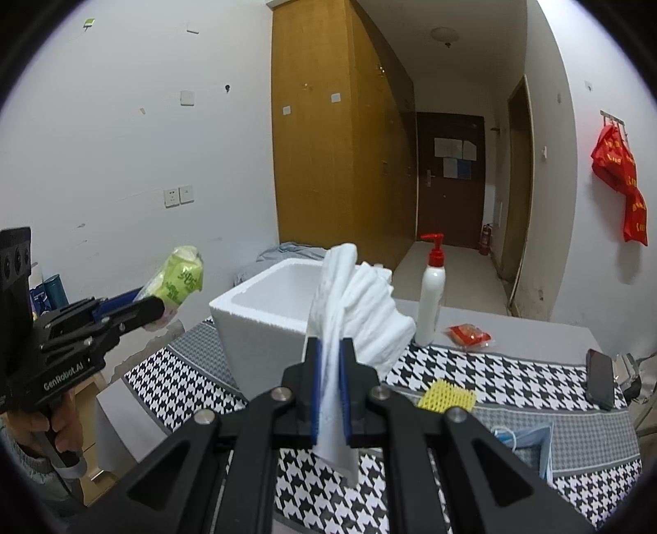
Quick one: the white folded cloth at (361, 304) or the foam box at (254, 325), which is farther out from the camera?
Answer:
The foam box
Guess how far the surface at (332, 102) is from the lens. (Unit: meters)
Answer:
1.236 m
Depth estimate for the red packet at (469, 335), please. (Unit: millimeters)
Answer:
403 mm
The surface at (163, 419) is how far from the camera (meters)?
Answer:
0.273 m
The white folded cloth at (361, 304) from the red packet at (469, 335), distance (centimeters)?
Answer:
36.4 cm
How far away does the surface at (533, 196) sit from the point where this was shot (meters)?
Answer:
1.381 m
